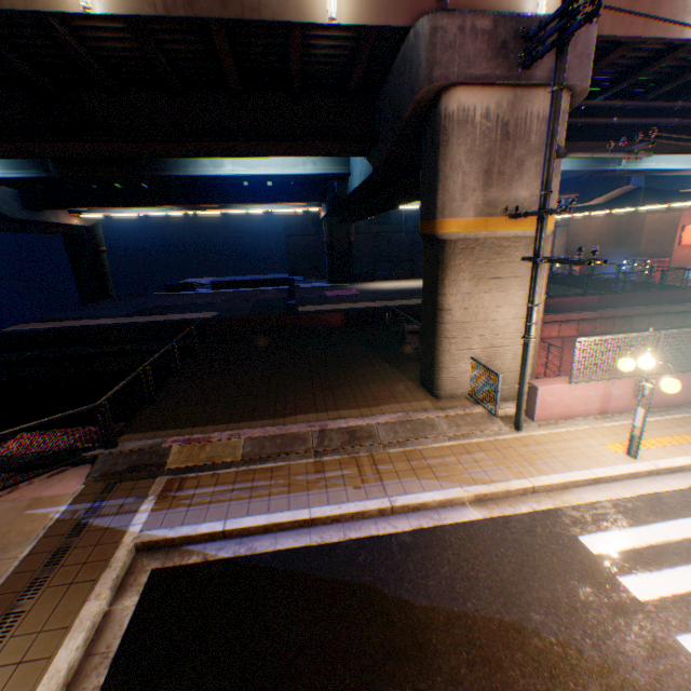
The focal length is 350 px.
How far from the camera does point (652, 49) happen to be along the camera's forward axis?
974cm

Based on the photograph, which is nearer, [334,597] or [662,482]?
[334,597]

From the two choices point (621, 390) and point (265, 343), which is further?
point (265, 343)

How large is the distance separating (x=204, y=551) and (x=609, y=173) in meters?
25.8

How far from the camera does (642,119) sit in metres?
12.4

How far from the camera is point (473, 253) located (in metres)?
8.96

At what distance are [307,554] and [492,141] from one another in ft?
31.4

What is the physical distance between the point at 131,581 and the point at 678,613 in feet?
25.3

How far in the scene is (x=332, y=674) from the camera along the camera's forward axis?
4.06 metres

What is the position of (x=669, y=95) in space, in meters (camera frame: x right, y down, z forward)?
(11.89, -9.16, 12.66)

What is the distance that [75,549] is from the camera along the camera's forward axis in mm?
5660

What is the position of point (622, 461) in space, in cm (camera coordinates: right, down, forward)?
(584, 245, 728)

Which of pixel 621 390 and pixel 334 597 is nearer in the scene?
pixel 334 597

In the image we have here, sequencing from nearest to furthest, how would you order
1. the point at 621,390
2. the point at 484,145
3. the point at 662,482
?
the point at 662,482, the point at 484,145, the point at 621,390

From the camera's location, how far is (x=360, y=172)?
14.6m

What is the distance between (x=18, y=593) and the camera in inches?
195

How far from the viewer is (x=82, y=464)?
25.9ft

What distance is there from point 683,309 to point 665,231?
13219 mm

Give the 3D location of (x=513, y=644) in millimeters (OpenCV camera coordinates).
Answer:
(2084, 3706, 4289)

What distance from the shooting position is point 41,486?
722 centimetres

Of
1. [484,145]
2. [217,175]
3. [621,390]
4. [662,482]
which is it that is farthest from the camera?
[217,175]

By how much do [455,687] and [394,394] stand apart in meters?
6.97

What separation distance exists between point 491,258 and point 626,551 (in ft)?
21.8
